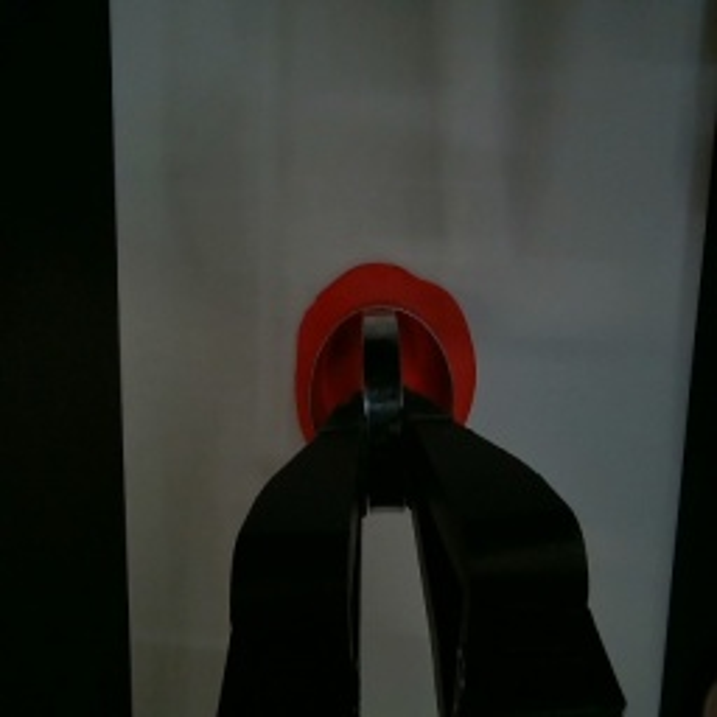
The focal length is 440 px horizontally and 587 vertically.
Q1. Tell me the distance from the viewpoint to the spot at pixel x=645, y=620.
A1. 209 mm

Q2. which is nearer, the spot at pixel x=40, y=491 or the spot at pixel x=491, y=561
A2. the spot at pixel x=491, y=561

Q3. When you look at this picture and think about how far things are from the camera, which would you say is nearer, the spot at pixel x=264, y=592 or the spot at pixel x=163, y=225?
A3. the spot at pixel x=264, y=592

Q4. Tell me the distance from the viewpoint to the spot at pixel x=653, y=491.
A4. 205 mm

Q5. What's the distance from my viewpoint to the spot at pixel x=208, y=231?
A5. 213 mm

